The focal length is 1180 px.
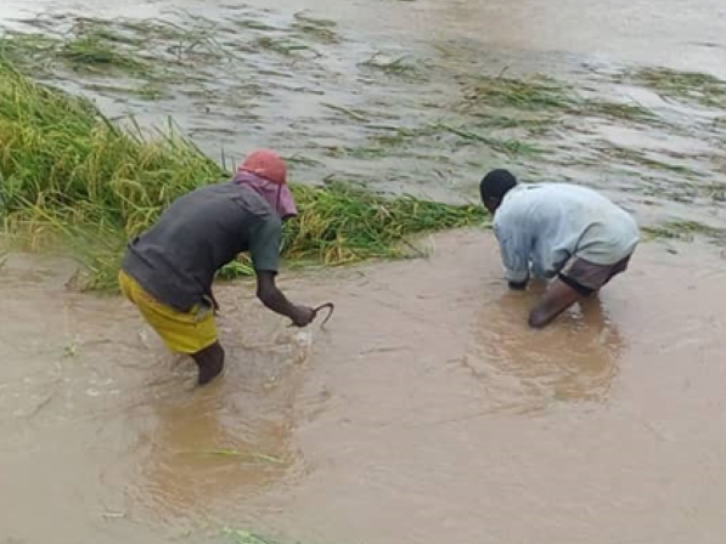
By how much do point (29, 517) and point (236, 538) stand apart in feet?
2.38

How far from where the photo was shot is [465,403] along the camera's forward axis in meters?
5.09

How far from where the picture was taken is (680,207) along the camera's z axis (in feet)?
23.1

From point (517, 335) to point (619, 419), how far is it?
0.80 metres

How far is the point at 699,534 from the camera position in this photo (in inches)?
167

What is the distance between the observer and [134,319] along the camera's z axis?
5.52m

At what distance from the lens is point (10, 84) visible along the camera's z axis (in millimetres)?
7406

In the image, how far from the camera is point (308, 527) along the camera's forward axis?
4.24 metres

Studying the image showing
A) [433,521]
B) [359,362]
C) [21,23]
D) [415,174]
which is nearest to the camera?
[433,521]

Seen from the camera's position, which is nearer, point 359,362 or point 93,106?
point 359,362

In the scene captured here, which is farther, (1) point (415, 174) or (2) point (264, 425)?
(1) point (415, 174)

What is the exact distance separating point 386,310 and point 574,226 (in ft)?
3.36

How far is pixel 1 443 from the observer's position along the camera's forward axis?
4608 millimetres

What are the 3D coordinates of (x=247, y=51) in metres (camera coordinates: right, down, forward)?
(-0.93, -1.79, 9.68)

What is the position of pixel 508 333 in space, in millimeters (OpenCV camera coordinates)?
(709, 298, 5668)

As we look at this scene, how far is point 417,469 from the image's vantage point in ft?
15.1

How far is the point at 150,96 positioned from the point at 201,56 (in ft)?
3.63

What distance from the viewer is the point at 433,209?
22.0 feet

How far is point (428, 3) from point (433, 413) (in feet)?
24.3

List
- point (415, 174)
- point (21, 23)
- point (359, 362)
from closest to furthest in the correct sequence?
point (359, 362)
point (415, 174)
point (21, 23)

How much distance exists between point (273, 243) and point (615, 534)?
5.70 ft

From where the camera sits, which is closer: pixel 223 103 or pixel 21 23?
pixel 223 103

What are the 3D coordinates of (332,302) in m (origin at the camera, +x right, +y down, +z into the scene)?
(-0.15, 0.15, 5.85)
